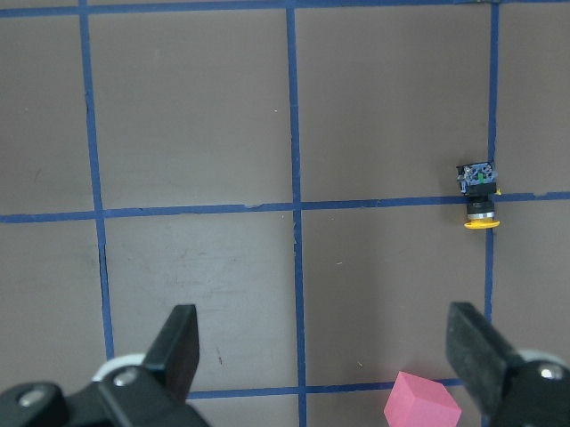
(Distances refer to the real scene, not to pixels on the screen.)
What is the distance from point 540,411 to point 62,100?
0.537 metres

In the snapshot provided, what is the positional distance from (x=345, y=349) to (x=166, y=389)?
0.446 meters

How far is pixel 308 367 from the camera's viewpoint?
0.527m

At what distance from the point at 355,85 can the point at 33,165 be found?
39.2 centimetres

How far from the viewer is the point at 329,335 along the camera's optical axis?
523 millimetres

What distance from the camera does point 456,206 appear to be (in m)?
0.511

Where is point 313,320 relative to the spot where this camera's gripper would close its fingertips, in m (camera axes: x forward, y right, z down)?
(0.361, 0.016, 0.097)

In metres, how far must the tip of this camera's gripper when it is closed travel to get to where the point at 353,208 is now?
0.356

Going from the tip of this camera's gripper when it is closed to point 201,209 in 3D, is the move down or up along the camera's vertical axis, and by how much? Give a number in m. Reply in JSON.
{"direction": "up", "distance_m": 0.042}

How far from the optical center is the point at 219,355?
521 millimetres

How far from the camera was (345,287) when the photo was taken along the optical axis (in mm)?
517

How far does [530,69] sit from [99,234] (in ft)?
1.815

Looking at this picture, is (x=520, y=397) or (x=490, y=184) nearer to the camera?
(x=520, y=397)

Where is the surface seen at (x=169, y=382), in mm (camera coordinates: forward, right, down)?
(112, -33, 46)

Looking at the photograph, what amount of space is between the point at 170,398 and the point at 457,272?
1.617ft

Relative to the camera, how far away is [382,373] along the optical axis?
0.530 m

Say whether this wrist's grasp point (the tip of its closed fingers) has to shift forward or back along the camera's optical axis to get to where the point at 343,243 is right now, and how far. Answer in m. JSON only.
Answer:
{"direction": "forward", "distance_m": 0.352}

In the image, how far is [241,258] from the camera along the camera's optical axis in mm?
509

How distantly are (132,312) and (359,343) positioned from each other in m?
0.285

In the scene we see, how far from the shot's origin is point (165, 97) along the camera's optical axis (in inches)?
19.12

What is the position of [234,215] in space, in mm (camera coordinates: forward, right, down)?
(503, -69, 4)

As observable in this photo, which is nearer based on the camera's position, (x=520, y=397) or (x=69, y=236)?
(x=520, y=397)

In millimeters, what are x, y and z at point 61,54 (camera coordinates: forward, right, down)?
(476, -265, -181)

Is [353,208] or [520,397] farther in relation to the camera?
[353,208]

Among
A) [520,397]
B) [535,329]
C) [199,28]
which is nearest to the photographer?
[520,397]

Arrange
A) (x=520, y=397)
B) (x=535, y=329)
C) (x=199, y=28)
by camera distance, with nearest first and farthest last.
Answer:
1. (x=520, y=397)
2. (x=199, y=28)
3. (x=535, y=329)

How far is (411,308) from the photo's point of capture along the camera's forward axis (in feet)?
1.713
